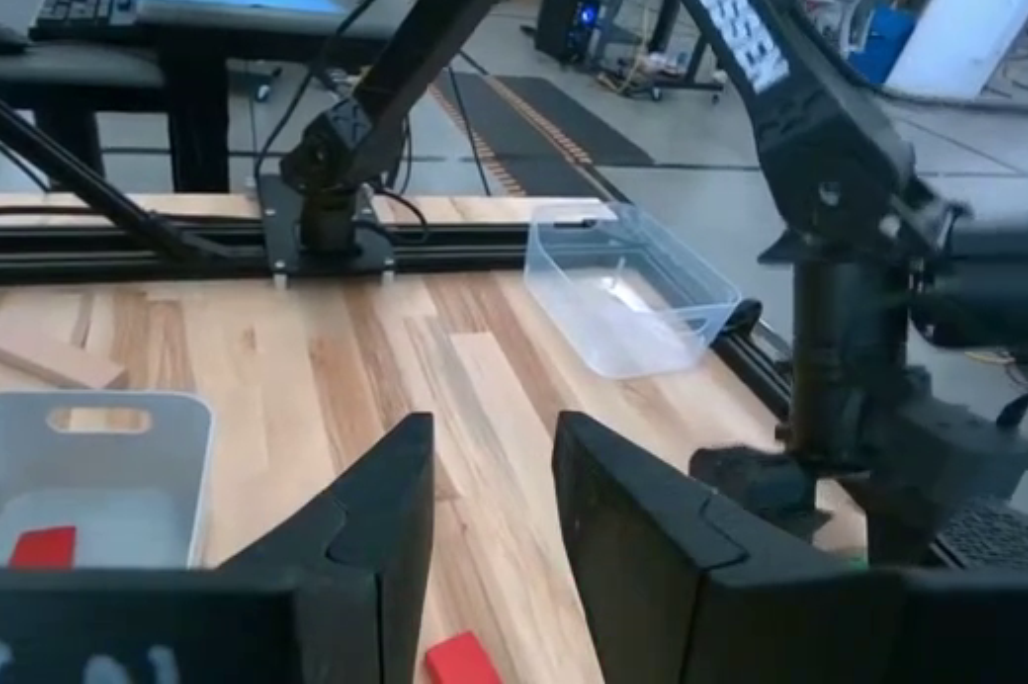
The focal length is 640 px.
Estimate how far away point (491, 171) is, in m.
3.174
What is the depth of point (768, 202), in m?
3.370
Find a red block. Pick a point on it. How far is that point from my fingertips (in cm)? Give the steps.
Where the fingertips would meet: pixel (498, 439), depth: about 10.9 cm
Red block: pixel (46, 546), depth: about 36.9 cm
Forward = object depth - fingertip depth = 36.9 - 10.9 = 26.0 cm
Right of the fingertips: about -23.8 cm
Down from the fingertips: about 10.7 cm
Total distance = sqrt(forward^2 + right^2 + down^2) = sqrt(26.0^2 + (-23.8)^2 + 10.7^2) = 36.8 cm
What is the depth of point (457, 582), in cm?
39.9
